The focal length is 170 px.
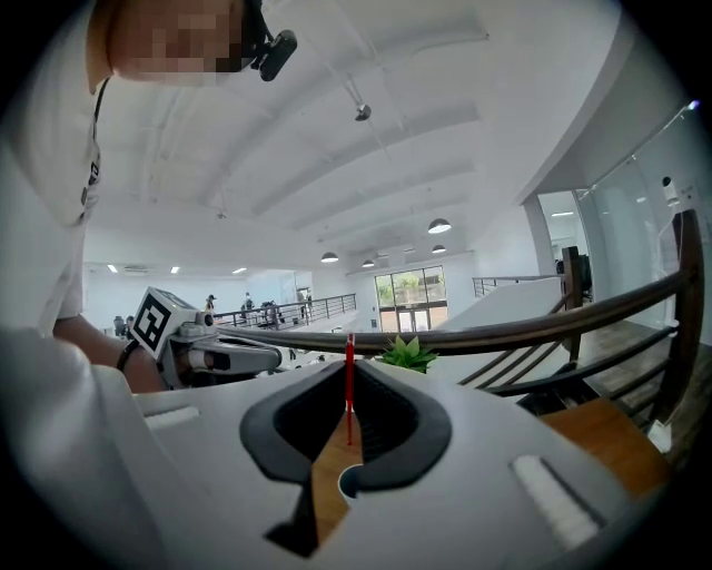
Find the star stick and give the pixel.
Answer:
[348,384]

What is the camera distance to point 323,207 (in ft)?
15.688

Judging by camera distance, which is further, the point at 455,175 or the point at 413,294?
the point at 413,294

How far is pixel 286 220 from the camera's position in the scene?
16.954 feet

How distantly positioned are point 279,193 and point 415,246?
4.885m

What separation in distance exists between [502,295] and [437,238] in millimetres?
4952

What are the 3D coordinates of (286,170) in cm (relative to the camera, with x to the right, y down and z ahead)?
(-139.6, -233.2, 309.2)

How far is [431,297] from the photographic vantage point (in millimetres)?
5878

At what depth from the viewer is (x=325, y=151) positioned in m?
2.785

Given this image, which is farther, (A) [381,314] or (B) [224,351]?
(A) [381,314]

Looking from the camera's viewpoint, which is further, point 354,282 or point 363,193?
point 354,282

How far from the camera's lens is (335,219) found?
5.338 metres

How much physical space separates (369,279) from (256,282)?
4112mm

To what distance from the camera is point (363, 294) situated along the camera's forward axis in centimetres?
652.1

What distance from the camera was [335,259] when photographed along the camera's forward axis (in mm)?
5148

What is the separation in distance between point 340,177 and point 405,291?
4.445 metres

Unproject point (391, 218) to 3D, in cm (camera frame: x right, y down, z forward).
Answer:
(129.6, -204.4, 533.4)

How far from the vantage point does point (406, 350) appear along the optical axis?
463mm
